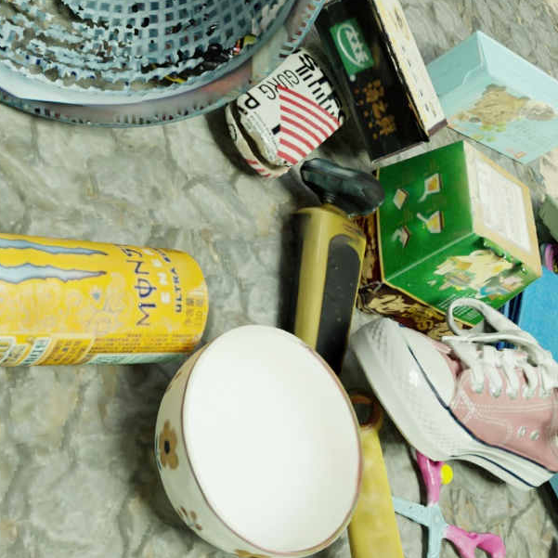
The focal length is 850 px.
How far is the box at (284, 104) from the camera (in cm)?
58.9
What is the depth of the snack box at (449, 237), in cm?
60.8
